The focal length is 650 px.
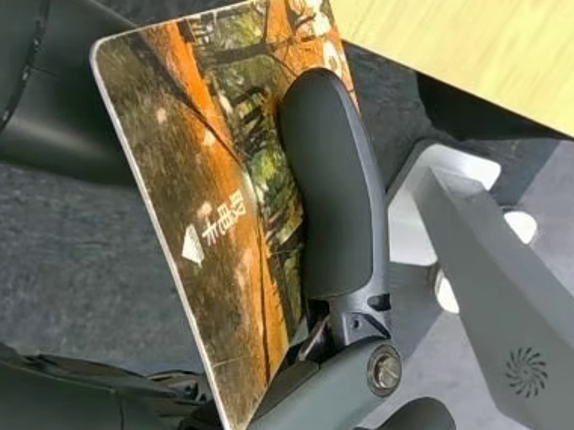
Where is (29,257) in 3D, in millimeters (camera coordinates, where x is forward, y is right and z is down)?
(1144, -436, 72)

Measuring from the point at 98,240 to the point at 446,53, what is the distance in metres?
0.961

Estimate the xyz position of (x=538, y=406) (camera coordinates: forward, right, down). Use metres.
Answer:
(1.083, 0.428, 0.326)

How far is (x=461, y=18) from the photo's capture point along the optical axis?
0.315 metres

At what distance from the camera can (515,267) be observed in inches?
47.46

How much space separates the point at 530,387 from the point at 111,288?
783 millimetres

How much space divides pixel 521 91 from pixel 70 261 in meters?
0.981

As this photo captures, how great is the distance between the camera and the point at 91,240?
1176 millimetres

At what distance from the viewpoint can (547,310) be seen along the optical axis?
112.6cm

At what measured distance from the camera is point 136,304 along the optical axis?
4.300 ft

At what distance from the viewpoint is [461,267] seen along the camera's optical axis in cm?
124.7

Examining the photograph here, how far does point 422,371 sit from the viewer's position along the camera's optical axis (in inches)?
74.04

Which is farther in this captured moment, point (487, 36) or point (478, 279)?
point (478, 279)

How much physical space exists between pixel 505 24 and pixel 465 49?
2.6cm

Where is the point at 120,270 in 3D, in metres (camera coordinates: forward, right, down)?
(1.242, -0.308, 0.104)

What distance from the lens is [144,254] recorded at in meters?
1.247

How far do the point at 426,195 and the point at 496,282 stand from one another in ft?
0.858

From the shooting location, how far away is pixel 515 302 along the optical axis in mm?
1142

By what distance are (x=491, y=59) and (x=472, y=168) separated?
1.118 m
